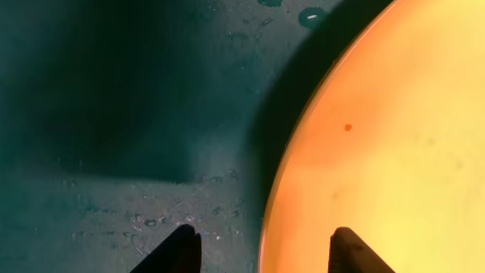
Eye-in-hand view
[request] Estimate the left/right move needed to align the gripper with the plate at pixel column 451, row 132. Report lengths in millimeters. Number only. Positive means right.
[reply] 62
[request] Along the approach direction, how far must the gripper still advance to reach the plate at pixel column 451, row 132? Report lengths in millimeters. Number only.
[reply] 39
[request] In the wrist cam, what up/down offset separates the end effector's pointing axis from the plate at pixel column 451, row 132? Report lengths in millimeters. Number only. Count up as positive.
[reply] 10
